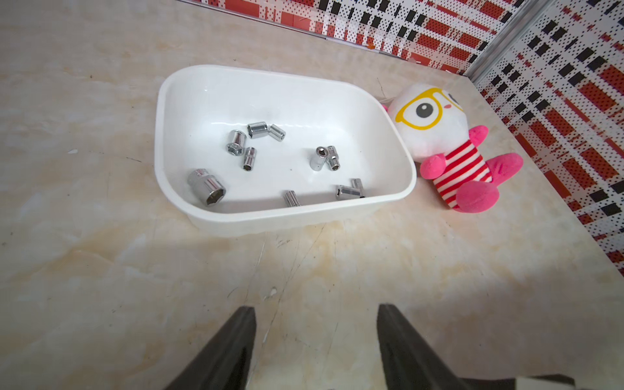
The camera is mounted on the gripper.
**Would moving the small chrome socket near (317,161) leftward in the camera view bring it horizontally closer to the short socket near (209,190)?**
yes

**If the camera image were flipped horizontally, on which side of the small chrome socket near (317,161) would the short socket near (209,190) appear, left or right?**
right

